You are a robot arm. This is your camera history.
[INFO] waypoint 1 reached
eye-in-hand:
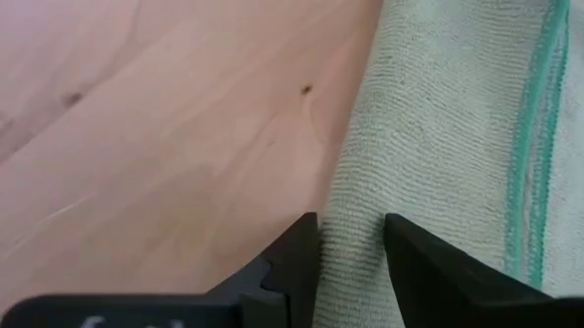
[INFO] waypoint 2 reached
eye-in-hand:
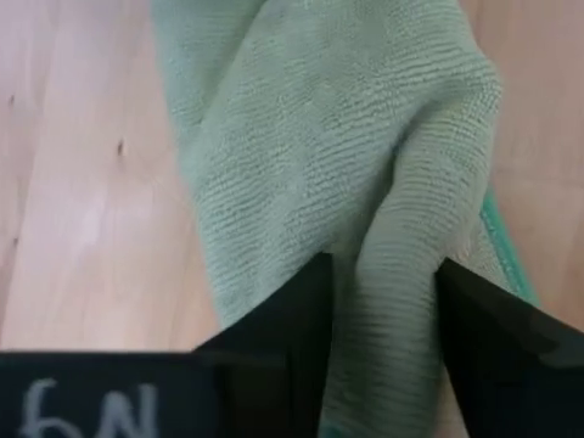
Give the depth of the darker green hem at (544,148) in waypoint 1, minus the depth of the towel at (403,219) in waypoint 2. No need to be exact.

0.04 meters

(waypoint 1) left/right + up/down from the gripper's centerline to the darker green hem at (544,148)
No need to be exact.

Right 0.10 meters, then up 0.02 meters

